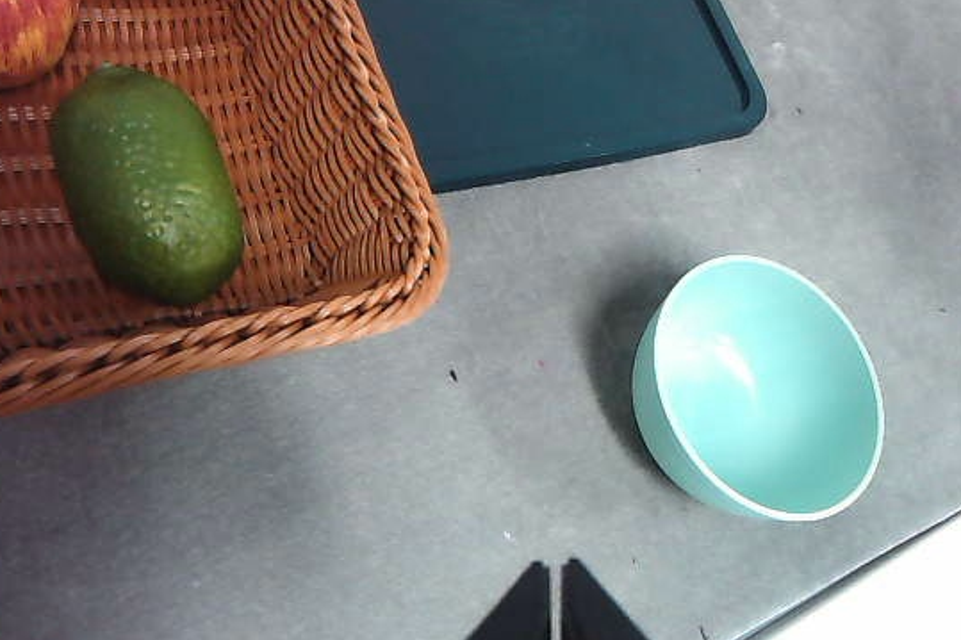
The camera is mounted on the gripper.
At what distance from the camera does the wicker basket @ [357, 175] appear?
Around 31.0 centimeters

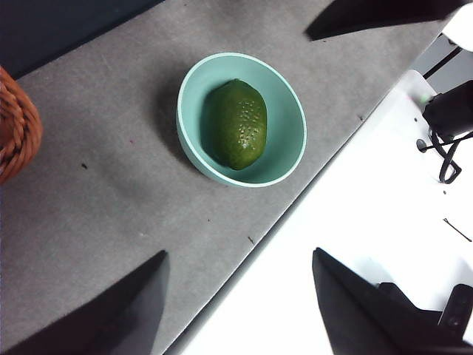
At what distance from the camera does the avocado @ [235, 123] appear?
Around 28.4 centimeters

